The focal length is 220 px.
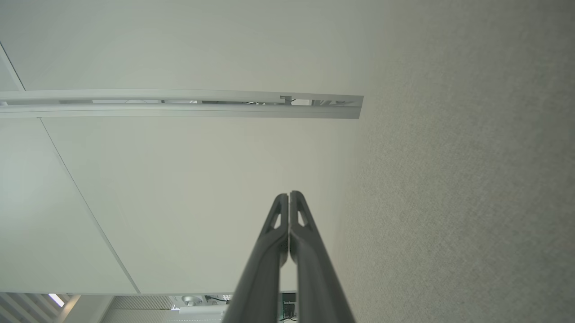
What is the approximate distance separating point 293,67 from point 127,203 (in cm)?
77.1

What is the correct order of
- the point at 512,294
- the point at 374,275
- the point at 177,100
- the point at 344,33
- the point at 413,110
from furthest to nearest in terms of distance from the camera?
1. the point at 177,100
2. the point at 344,33
3. the point at 374,275
4. the point at 413,110
5. the point at 512,294

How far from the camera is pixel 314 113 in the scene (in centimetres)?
68.5

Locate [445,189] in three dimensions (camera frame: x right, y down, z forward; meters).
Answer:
(0.131, 0.008, 0.180)

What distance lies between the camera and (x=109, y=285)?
1.07 m

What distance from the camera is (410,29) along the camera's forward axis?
0.24 meters

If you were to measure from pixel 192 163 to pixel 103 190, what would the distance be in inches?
14.03

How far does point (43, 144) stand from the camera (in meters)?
0.69

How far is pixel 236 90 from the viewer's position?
649 mm

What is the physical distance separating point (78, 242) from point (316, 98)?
112.8 cm

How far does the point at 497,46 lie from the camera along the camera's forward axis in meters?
0.14

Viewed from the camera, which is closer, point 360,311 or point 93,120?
point 360,311

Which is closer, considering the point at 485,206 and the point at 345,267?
the point at 485,206

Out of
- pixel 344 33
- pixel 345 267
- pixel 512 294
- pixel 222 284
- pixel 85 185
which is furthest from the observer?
pixel 222 284

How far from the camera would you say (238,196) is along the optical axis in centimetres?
83.4

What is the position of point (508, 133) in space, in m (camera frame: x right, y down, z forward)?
(0.135, -0.029, 0.130)

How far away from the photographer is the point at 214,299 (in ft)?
4.88

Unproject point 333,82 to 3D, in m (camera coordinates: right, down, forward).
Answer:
(0.133, -0.283, 0.636)

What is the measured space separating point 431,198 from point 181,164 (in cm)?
74.6

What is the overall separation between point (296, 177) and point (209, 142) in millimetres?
319

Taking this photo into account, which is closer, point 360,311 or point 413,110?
point 413,110

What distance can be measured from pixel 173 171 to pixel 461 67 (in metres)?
0.80

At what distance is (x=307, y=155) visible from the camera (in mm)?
757
